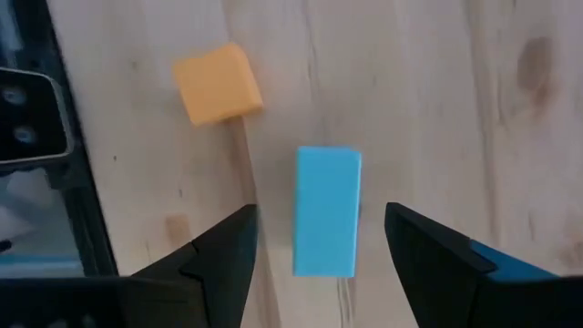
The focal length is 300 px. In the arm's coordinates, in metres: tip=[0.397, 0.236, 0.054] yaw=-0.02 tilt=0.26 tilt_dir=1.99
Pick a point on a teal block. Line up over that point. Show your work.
Teal block: at (325, 211)
Where the gripper would land: (327, 197)
Error right in the picture ≈ 0.000 m
Error up in the picture ≈ -0.006 m
Picture right, in the arm's axes = (cos(yaw), sin(yaw)) = (cos(-0.02), sin(-0.02)) = (1.000, -0.020)
Picture up, in the arm's axes = (-sin(yaw), cos(yaw)) = (0.020, 1.000)
Move = error right × picture right + error up × picture up = 0.000 × (1.000, -0.020) + (-0.006) × (0.020, 1.000) = (0.000, -0.006) m
Target = tip + move = (0.397, 0.236) + (0.000, -0.006) = (0.397, 0.230) m
Length of the move = √(0.000² + (-0.006)²) = 0.006 m
Already lined up (within 0.02 m)? 0.006 < 0.02, so yes
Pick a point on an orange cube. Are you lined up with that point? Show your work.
Orange cube: at (217, 84)
Where the gripper would land: (327, 197)
Error right in the picture ≈ -0.049 m
Error up in the picture ≈ 0.051 m
Picture right, in the arm's axes = (cos(yaw), sin(yaw)) = (cos(-0.02), sin(-0.02)) = (1.000, -0.020)
Picture up, in the arm's axes = (-sin(yaw), cos(yaw)) = (0.020, 1.000)
Move = error right × picture right + error up × picture up = -0.049 × (1.000, -0.020) + 0.051 × (0.020, 1.000) = (-0.048, 0.052) m
Target = tip + move = (0.397, 0.236) + (-0.048, 0.052) = (0.349, 0.288) m
Length of the move = √((-0.048)² + 0.052²) = 0.071 m
Lined up (within 0.02 m)? 0.071 ≥ 0.02, so no
